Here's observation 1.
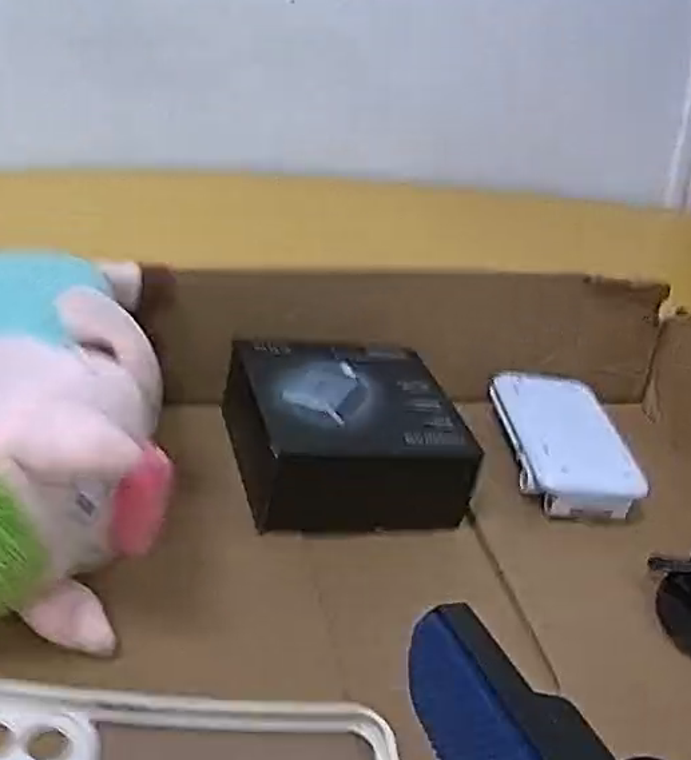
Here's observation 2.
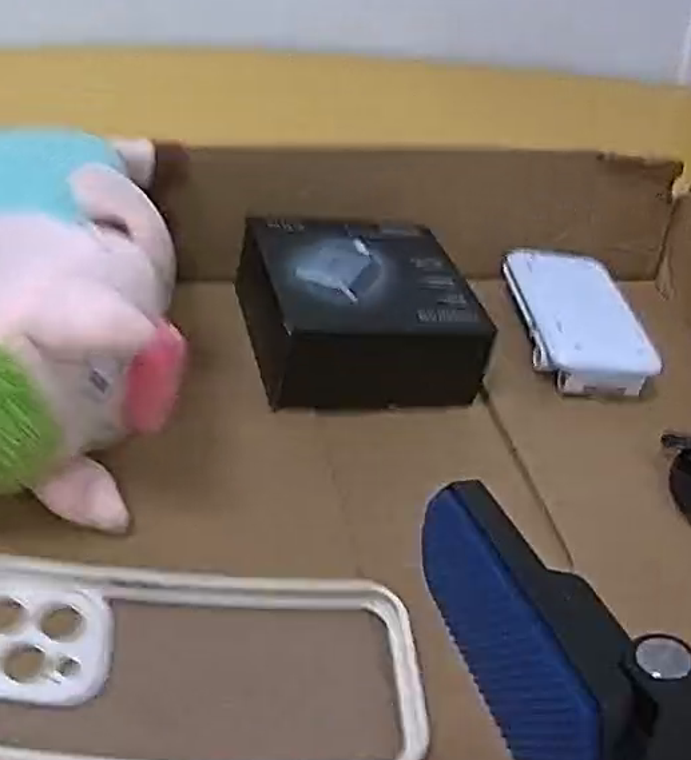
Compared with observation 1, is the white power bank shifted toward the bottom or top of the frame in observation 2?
top
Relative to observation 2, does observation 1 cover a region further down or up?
up
